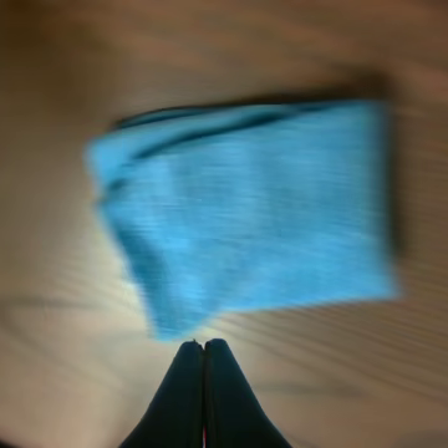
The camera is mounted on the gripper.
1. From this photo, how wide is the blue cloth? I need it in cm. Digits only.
16.5
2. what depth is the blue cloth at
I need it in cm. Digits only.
22.5
